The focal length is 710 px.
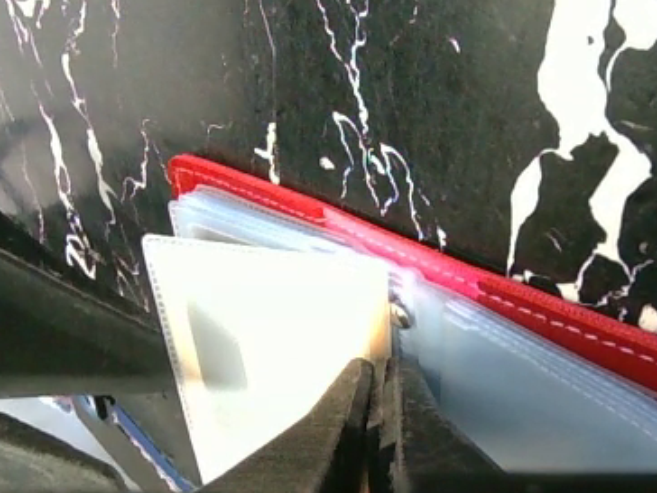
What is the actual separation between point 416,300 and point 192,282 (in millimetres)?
51

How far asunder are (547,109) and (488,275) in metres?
0.033

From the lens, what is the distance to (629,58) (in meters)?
0.088

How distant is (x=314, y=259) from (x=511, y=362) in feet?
0.155

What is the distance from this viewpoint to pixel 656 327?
0.099m

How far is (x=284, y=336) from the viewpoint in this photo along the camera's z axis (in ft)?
0.512

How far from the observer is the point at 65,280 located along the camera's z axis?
181 mm

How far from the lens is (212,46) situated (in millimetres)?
162

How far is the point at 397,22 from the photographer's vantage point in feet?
0.383

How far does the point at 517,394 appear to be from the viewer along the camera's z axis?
119 mm

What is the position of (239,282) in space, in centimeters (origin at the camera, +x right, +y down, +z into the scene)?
(-1.8, 0.8, 15.4)

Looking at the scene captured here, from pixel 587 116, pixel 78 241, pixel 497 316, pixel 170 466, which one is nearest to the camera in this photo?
pixel 587 116

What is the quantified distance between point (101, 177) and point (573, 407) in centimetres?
18.3

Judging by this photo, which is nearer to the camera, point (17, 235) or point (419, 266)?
point (419, 266)

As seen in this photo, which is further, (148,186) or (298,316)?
(148,186)

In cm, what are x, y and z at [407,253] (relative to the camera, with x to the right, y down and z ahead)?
(1.5, 0.1, 13.5)

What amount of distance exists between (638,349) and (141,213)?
0.169 metres

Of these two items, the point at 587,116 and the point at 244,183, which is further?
the point at 244,183

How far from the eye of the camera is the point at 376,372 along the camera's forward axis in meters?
0.136

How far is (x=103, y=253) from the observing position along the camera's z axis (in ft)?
0.906

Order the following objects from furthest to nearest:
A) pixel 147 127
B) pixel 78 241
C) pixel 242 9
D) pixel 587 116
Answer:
pixel 78 241 → pixel 147 127 → pixel 242 9 → pixel 587 116

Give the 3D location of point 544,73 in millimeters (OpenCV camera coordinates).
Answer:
(30, -24, 98)

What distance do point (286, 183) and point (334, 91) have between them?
3.1 centimetres
